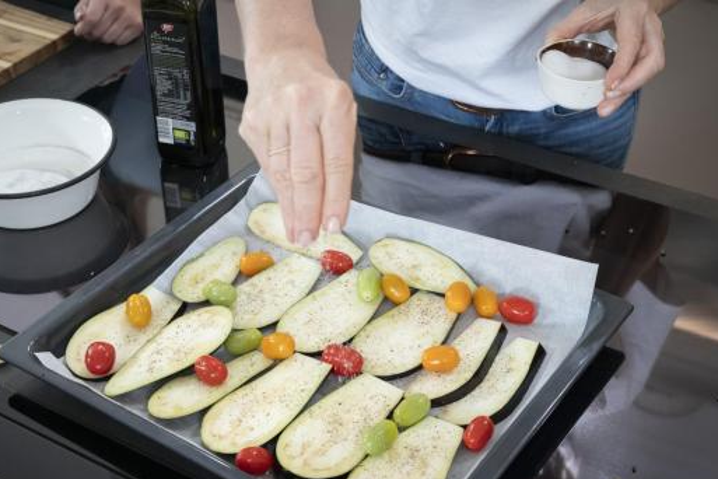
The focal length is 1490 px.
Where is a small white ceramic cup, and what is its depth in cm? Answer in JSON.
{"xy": [571, 86], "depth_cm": 135.6}
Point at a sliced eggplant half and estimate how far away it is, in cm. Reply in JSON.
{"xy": [174, 349], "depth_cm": 133.2}
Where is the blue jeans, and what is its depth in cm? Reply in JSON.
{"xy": [503, 123], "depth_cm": 159.5}
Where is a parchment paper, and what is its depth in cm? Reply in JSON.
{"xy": [469, 252], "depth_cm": 142.2}
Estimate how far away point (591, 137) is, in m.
1.599
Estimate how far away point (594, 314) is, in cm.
134.6
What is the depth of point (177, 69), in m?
1.492
